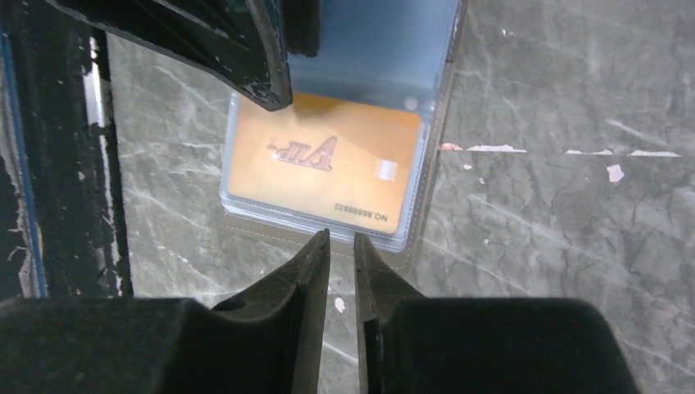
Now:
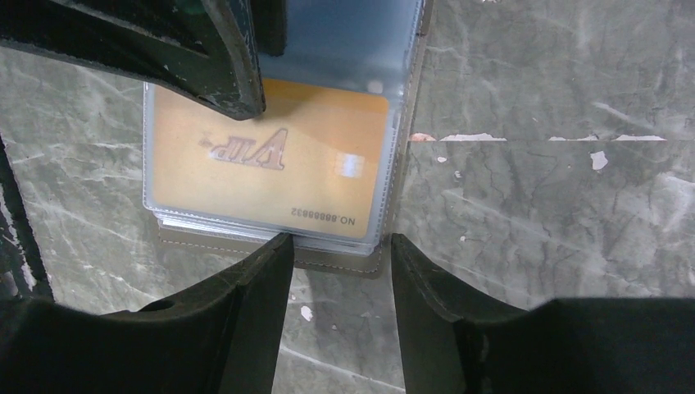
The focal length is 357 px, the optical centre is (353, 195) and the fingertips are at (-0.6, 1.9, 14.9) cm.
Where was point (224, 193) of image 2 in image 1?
[281, 188]
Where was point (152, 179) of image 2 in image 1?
[228, 174]
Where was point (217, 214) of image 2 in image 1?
[275, 205]
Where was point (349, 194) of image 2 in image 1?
[384, 194]
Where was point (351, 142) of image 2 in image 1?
[387, 150]
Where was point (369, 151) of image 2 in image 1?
[402, 158]
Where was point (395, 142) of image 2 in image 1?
[424, 151]
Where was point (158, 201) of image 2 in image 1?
[231, 192]
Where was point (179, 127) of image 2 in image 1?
[254, 133]
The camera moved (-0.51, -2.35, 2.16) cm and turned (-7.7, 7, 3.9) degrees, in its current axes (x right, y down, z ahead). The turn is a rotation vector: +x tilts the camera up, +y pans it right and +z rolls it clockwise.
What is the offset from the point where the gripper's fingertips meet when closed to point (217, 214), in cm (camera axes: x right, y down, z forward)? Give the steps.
Match in image 1: (275, 205)
Lens distortion: small
Without the rotation = (275, 205) rotated by (7.7, -7, -3.9) degrees = (227, 163)
Shift in y = 163 - 214 = -51 px
Pixels from centre = 163 - 195 = -32 px
Depth = (focal length * move down - pixels from centre * move ahead) / shift = (357 * (-2.35) - (-32) * 2.16) / (-51) = (-838.95 - (-69.12)) / (-51) = -769.83 / (-51) = 15.1 cm
Right of the camera = (x - centre x) * depth / focal length = (217 - 353) * 15.1 / 357 = -5.8 cm
Down from the camera = (y - centre y) * depth / focal length = (214 - 195) * 15.1 / 357 = 0.8 cm
Offset = (right, down, depth) - fingertips = (-5.8, 0.8, 15.1) - (-0.6, 1.9, 14.9) = (-5.2, -1.1, 0.2) cm
Between the fingers? no
